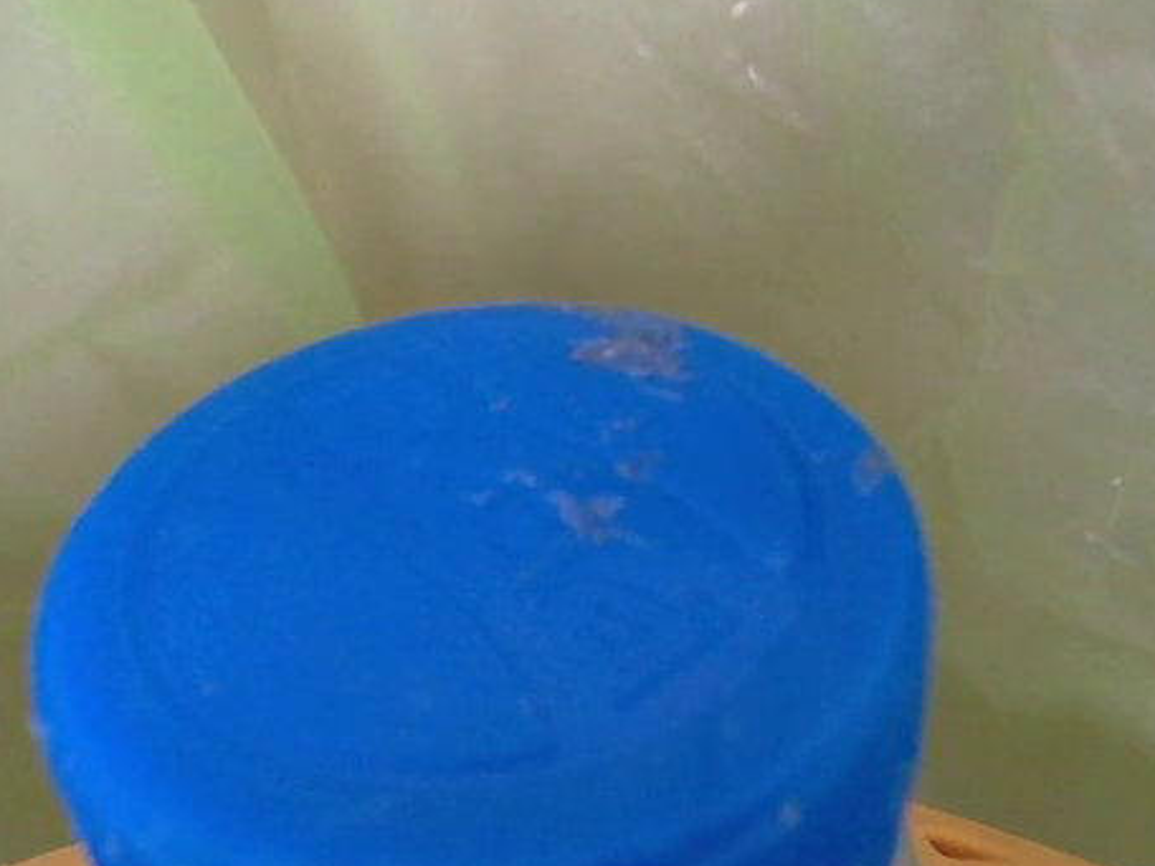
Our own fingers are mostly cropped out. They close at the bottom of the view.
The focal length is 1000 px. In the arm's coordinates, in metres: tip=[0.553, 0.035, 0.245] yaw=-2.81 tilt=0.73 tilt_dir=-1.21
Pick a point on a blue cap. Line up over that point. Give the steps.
Blue cap: pixel (482, 659)
Spot straight below the gripper: (558, 847)
Error right in the image ≈ -0.004 m
Error up in the image ≈ 0.014 m
Image right, in the arm's axes = (cos(yaw), sin(yaw)) = (cos(-2.81), sin(-2.81)) = (-0.946, -0.326)
Image up, in the arm's axes = (-sin(yaw), cos(yaw)) = (0.326, -0.946)
Move = error right × image right + error up × image up = -0.004 × (-0.946, -0.326) + 0.014 × (0.326, -0.946) = (0.008, -0.012) m
New position = tip + move = (0.553, 0.035) + (0.008, -0.012) = (0.561, 0.023) m
Distance to move = √(0.008² + (-0.012)²) = 0.014 m
Lined up to begin with (within 0.02 m)? 0.014 < 0.02, so yes
